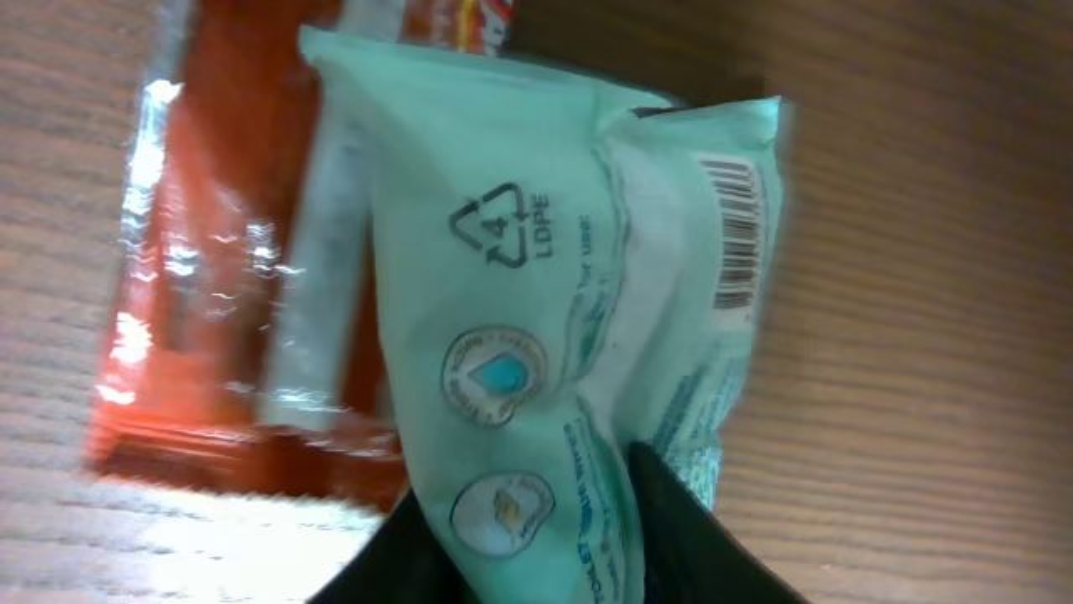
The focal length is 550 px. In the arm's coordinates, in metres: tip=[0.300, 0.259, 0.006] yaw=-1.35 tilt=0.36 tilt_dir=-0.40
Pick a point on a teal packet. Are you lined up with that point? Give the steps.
Teal packet: at (575, 217)
Where the gripper would land: (530, 499)
Error right in the image ≈ 0.002 m
Error up in the image ≈ 0.049 m
Image right, in the arm's axes = (cos(yaw), sin(yaw)) = (cos(-1.35), sin(-1.35)) = (0.219, -0.976)
Image up, in the arm's axes = (-sin(yaw), cos(yaw)) = (0.976, 0.219)
Move = error right × image right + error up × image up = 0.002 × (0.219, -0.976) + 0.049 × (0.976, 0.219) = (0.048, 0.009) m
Goal = tip + move = (0.300, 0.259) + (0.048, 0.009) = (0.348, 0.268) m
Length of the move = √(0.048² + 0.009²) = 0.049 m
Lined up (within 0.02 m)? 0.049 ≥ 0.02, so no
